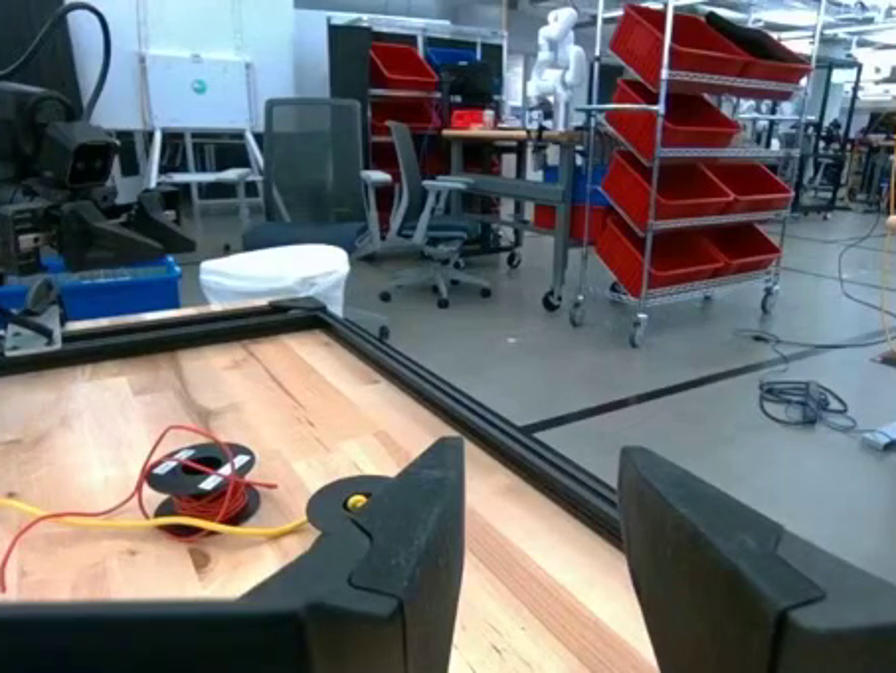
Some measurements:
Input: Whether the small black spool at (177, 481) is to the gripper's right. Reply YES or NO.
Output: NO
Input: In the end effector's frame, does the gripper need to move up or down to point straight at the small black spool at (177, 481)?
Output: Down.
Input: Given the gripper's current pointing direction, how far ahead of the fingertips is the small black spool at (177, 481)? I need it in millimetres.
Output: Approximately 253 millimetres.
